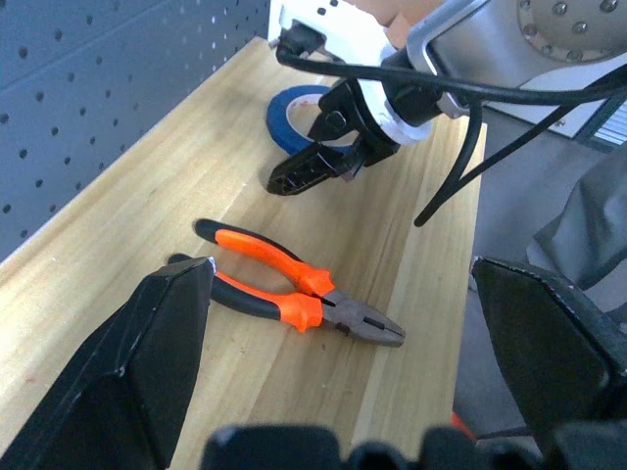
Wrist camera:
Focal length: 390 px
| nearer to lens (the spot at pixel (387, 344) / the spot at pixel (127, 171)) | The spot at pixel (387, 344) |
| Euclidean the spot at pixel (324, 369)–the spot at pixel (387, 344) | 4 cm |
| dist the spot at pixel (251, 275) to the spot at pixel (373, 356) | 10 cm |
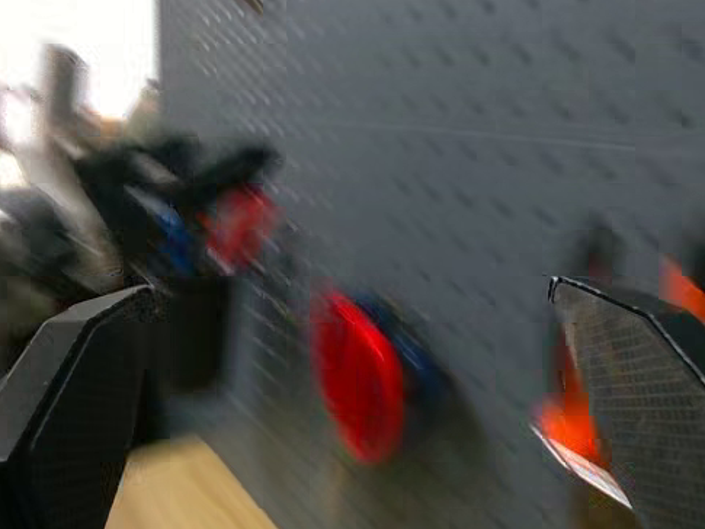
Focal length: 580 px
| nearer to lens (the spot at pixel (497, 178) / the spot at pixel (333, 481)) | The spot at pixel (497, 178) |
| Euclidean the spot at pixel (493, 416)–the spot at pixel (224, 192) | 18 cm |
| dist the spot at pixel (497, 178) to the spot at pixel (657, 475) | 21 cm |
